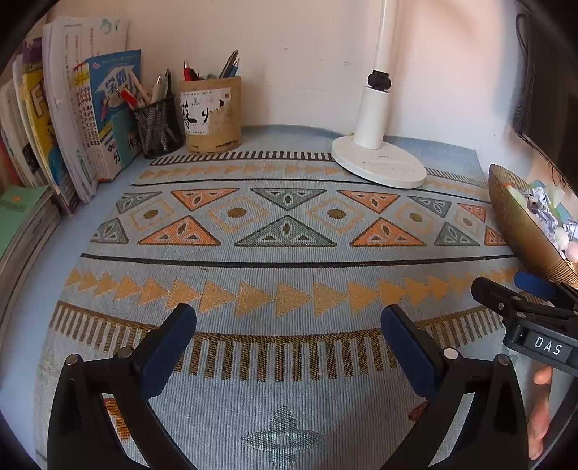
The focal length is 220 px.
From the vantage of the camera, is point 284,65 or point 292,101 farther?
point 292,101

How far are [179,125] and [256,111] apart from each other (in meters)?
0.147

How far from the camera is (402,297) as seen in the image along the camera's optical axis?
0.516 feet

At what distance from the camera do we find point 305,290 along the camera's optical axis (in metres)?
0.161

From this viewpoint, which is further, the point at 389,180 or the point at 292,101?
the point at 292,101

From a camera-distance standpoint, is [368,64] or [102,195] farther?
[368,64]

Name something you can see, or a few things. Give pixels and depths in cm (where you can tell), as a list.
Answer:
- patterned cloth (282, 275): 16.9 cm
- black mesh pen cup (159, 127)
- wooden pen pot (211, 112): 26.7 cm
- dark monitor (549, 90)

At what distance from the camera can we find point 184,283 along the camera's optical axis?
0.158 m

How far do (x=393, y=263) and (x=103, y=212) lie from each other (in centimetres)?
33.8

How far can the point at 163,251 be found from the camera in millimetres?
179

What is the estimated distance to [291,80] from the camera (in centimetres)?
31.3

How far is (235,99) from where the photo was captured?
0.907ft

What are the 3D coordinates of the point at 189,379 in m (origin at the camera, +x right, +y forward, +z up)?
(-0.060, 0.108, -0.085)

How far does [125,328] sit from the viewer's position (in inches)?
4.87

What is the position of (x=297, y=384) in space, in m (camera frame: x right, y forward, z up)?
(0.007, 0.113, -0.085)

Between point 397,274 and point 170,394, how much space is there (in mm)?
194

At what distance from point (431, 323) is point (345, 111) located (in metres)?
0.373

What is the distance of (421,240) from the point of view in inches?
8.04
